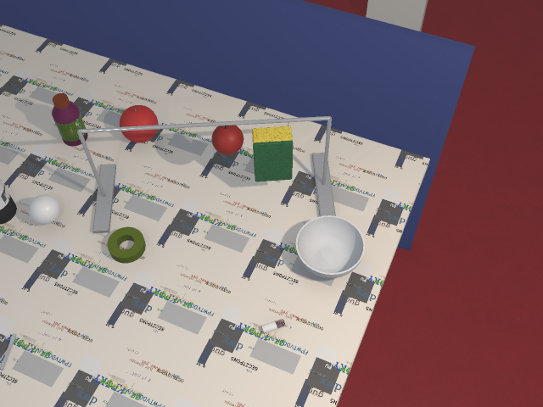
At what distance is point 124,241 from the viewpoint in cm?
119.5

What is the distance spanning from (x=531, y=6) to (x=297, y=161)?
5.941ft

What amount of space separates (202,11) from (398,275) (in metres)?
0.946

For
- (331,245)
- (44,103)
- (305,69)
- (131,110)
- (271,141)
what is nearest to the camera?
(271,141)

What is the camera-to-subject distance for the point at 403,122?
1542 mm

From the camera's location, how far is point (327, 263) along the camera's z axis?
3.800ft

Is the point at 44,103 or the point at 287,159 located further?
the point at 44,103

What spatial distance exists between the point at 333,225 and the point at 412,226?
0.740m

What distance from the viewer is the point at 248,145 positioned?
1.327 meters

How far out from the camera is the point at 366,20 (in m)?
1.367

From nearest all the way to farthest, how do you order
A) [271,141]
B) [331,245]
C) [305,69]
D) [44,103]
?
1. [271,141]
2. [331,245]
3. [44,103]
4. [305,69]

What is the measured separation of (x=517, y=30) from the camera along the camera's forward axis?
2532 mm

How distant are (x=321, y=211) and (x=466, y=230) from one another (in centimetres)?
93.7

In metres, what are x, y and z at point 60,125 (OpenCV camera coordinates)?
(-0.423, -0.157, 1.279)

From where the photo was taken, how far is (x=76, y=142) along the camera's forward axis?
1323mm

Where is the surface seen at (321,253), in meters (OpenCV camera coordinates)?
(0.093, 0.091, 1.171)

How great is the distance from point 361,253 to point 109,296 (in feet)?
1.490

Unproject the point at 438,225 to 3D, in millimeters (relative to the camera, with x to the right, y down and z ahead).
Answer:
(524, 71, 2006)

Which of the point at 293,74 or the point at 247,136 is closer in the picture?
the point at 247,136

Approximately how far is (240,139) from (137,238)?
0.270 m

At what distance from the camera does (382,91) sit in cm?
149.2

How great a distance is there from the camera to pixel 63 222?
1.222 m

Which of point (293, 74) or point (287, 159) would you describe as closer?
point (287, 159)
